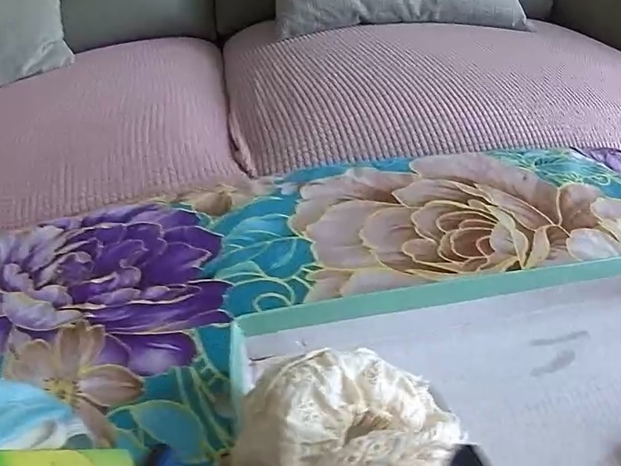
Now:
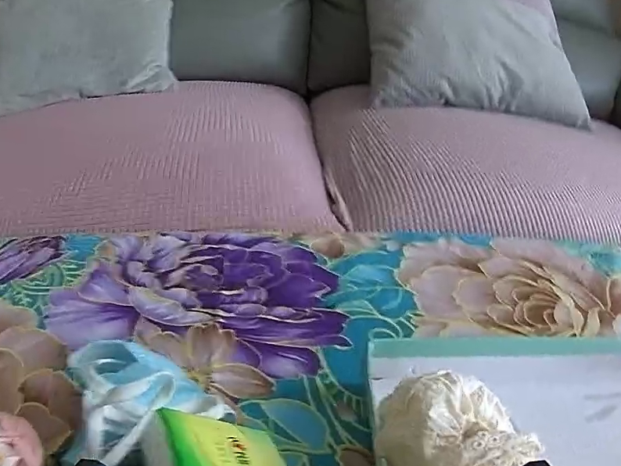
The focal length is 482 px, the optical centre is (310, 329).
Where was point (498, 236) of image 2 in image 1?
[422, 156]
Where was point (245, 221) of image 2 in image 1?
[137, 190]
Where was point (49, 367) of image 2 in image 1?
out of view
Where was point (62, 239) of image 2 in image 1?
out of view
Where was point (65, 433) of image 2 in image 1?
out of view
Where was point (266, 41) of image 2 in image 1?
out of view
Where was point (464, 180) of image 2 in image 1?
[381, 99]
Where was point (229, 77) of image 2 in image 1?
[132, 38]
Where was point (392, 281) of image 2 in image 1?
[285, 232]
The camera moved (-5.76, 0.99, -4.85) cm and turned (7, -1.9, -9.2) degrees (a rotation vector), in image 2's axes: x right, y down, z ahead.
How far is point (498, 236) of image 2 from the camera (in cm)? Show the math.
Same point in image 1: (422, 156)
Lens distortion: too large to triangulate
Estimated depth ≈ 42.2 cm
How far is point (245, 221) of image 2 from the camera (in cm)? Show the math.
Same point in image 1: (137, 190)
Lens distortion: too large to triangulate
Estimated depth ≈ 41.6 cm
